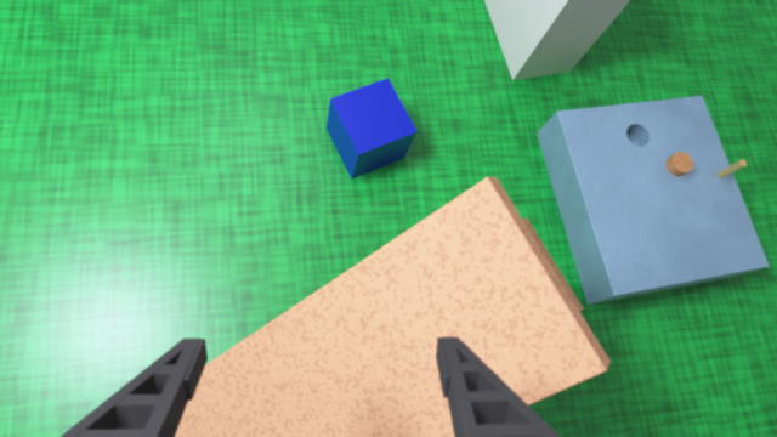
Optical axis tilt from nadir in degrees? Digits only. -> 20
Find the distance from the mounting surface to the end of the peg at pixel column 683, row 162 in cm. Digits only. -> 0.8
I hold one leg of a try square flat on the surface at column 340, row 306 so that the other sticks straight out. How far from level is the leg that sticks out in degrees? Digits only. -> 48
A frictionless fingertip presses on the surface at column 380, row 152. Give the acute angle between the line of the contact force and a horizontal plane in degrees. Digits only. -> 1
